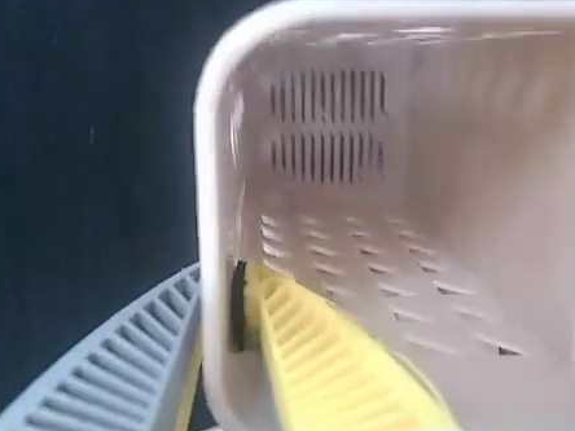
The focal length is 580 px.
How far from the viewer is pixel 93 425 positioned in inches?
3.36

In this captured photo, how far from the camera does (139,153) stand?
10.62 inches

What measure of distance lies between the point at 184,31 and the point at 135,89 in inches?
1.40

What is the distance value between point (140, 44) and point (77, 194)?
7.5 centimetres

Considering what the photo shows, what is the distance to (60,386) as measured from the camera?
9.2 cm

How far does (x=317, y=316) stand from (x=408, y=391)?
26 mm

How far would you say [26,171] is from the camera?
268mm

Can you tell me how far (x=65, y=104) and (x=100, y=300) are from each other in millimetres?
91

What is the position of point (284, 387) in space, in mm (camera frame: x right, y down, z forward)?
(-1, 27, 94)

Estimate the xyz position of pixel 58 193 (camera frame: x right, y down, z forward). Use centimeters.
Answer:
(-10.4, -1.0, 26.8)

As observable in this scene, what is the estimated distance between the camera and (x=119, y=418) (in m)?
0.09

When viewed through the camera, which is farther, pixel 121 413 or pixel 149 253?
pixel 149 253

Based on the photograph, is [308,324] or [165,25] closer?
[308,324]

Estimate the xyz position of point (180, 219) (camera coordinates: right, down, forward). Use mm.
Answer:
(-49, 2, 270)

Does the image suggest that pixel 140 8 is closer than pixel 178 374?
No

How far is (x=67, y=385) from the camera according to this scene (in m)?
0.09

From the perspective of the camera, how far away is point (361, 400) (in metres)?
0.09

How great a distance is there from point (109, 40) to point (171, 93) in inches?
1.48

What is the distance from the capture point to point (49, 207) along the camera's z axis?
0.879 feet

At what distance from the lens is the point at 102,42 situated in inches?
10.63
